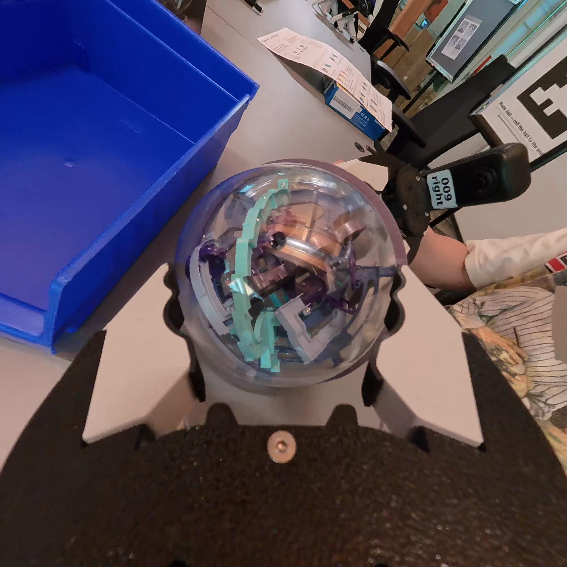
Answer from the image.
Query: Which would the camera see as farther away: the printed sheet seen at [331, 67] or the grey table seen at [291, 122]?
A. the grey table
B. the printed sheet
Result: B. the printed sheet
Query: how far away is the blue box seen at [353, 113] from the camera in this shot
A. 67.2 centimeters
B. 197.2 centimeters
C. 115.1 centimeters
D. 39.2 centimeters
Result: A. 67.2 centimeters
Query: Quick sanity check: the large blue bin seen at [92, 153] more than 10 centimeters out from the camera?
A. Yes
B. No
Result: A. Yes
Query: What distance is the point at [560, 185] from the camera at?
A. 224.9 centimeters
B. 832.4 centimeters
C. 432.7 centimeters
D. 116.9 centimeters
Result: A. 224.9 centimeters
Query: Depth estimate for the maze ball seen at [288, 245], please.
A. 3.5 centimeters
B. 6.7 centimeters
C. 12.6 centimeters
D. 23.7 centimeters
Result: C. 12.6 centimeters
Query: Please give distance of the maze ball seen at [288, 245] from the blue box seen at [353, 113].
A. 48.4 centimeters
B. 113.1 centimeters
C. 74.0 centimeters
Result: C. 74.0 centimeters
